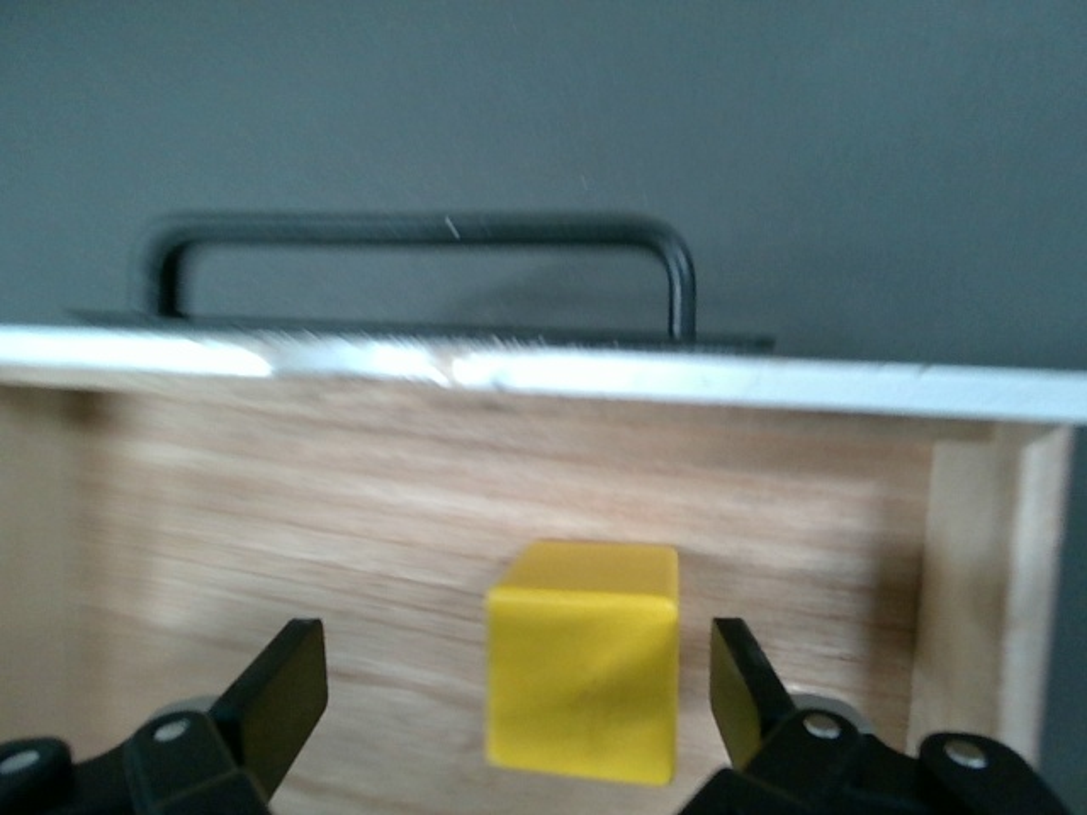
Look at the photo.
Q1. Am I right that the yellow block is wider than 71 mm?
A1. No

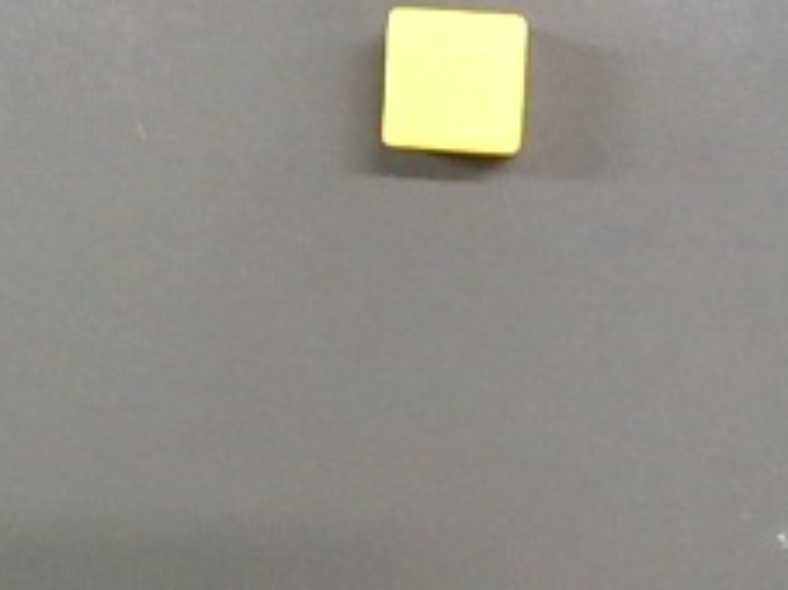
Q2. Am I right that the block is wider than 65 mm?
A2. No

